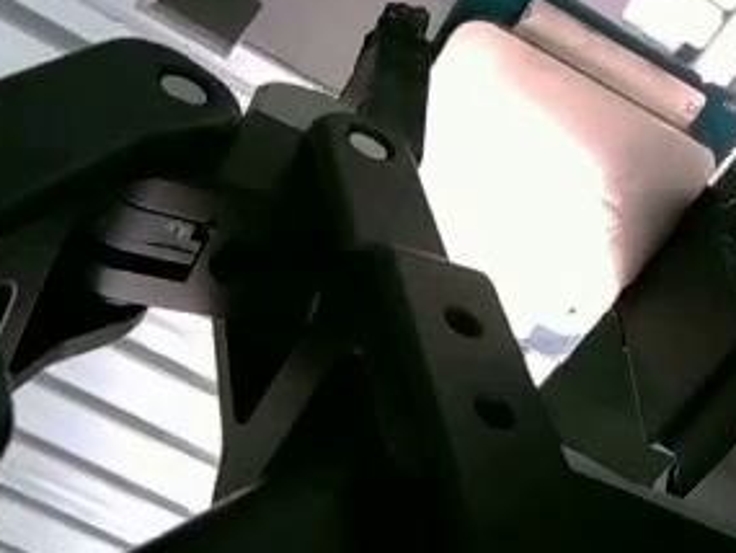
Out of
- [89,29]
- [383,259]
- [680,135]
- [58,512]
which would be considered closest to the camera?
[383,259]

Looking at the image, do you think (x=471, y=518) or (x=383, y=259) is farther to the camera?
(x=383, y=259)

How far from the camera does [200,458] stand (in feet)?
1.63

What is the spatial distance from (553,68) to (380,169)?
0.128 feet

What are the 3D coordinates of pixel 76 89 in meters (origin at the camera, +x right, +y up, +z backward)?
(-0.027, 0.018, -0.099)

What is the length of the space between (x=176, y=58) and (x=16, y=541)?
19.21 inches

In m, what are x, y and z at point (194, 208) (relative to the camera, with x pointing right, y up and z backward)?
(-0.017, 0.007, -0.104)

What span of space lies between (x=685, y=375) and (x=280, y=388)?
0.06 meters

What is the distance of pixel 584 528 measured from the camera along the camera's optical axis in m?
0.07

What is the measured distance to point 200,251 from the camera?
0.351 feet

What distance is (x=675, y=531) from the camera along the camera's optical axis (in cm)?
8.3

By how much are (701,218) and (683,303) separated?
0.01m

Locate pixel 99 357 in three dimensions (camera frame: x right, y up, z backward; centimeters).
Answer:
(-11.8, -3.5, -47.0)

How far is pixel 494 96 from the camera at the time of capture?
13.5cm

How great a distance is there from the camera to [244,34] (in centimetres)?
36.9

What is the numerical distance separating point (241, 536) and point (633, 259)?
0.09 meters

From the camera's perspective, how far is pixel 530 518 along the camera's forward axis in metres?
0.07

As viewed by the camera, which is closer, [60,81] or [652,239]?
[60,81]

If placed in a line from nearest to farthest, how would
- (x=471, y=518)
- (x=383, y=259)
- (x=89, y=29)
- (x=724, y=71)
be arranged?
(x=471, y=518)
(x=383, y=259)
(x=724, y=71)
(x=89, y=29)

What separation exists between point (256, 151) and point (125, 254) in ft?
0.06

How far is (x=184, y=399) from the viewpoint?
0.48 metres

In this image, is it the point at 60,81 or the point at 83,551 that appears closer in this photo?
the point at 60,81

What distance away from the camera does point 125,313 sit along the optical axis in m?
0.11
